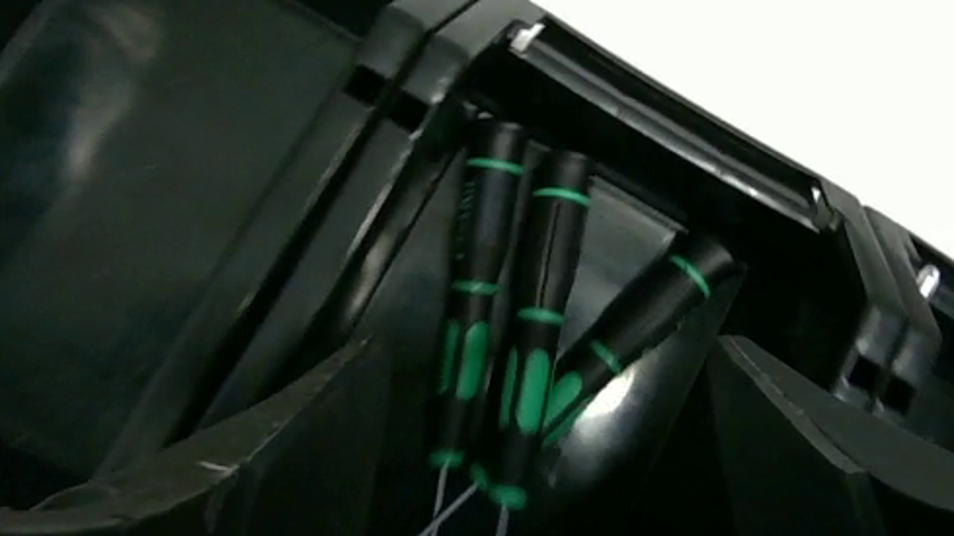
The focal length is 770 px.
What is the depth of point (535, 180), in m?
0.223
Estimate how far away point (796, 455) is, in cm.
9.7
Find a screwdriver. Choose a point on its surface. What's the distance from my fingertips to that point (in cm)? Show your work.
Where the fingertips would meet: pixel (547, 355), depth ~ 14.9 cm
Screwdriver: pixel (498, 147), depth ~ 21.4 cm
Forward = object depth - fingertip depth = 21.4 - 14.9 = 6.5 cm
Right of the fingertips ~ -1.5 cm
Down from the fingertips ~ -4.8 cm
Straight-line distance = sqrt(forward**2 + right**2 + down**2) = sqrt(6.5**2 + (-1.5)**2 + (-4.8)**2) = 8.2 cm
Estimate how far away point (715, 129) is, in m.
0.211
